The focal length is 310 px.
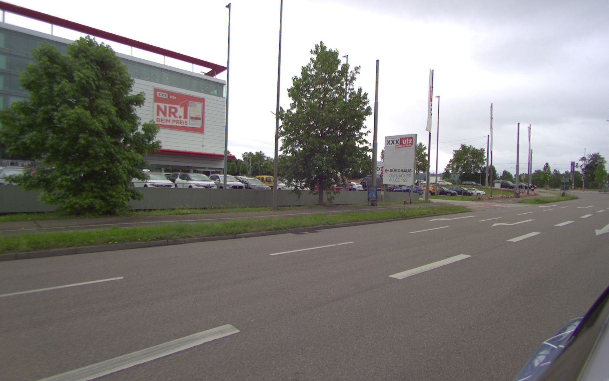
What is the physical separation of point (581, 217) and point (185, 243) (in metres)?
19.4

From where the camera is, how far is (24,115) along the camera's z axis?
10.9 meters

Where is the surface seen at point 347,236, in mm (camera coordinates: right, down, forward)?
(1515, 1535, 10114)

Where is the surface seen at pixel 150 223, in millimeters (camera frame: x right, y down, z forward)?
(-5257, 1217, 11041)

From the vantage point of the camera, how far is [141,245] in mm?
8031

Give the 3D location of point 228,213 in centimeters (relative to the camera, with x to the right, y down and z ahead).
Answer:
(-333, 119, 1451)

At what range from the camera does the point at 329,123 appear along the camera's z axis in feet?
61.5

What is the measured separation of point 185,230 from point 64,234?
2836mm

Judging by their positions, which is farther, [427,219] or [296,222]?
[427,219]

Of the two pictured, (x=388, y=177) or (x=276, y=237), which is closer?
(x=276, y=237)

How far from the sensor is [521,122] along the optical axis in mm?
42506

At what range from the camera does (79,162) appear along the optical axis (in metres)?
11.5

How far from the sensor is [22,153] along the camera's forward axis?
11424 millimetres

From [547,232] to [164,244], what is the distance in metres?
12.4

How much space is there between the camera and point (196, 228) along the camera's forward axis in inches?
379

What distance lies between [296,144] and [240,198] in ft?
19.2

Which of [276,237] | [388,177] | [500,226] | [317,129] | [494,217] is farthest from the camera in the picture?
[388,177]

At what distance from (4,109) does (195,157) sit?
6497 centimetres

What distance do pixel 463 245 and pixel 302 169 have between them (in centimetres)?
1134

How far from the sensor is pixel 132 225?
9981mm

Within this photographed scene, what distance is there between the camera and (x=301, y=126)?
59.6ft

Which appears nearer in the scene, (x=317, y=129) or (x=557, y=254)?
(x=557, y=254)

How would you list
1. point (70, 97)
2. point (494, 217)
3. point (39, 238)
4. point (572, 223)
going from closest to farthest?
point (39, 238)
point (70, 97)
point (572, 223)
point (494, 217)
